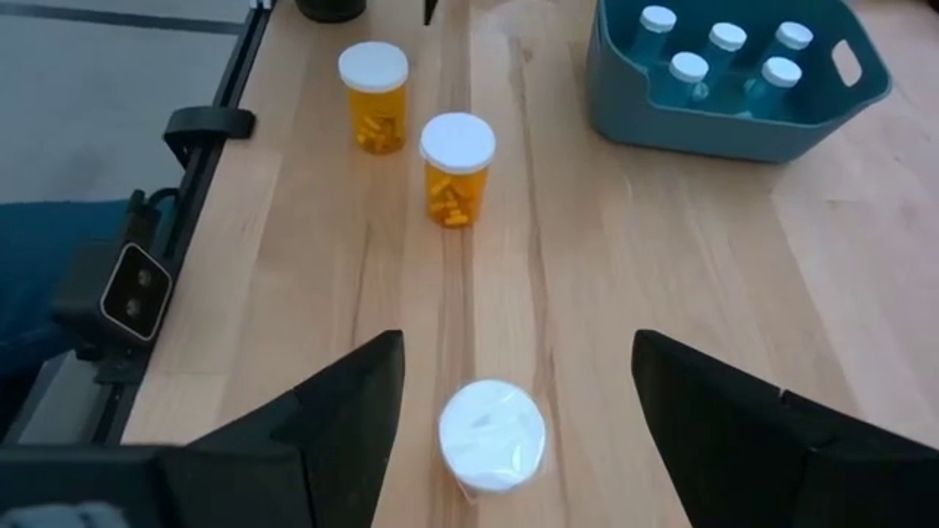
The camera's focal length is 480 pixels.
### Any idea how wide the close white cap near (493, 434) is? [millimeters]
44 mm

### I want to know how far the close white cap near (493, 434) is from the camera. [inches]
7.8 in

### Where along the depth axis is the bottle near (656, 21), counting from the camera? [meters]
0.370 m

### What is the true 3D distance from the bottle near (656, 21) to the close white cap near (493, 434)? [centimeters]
34.3 cm

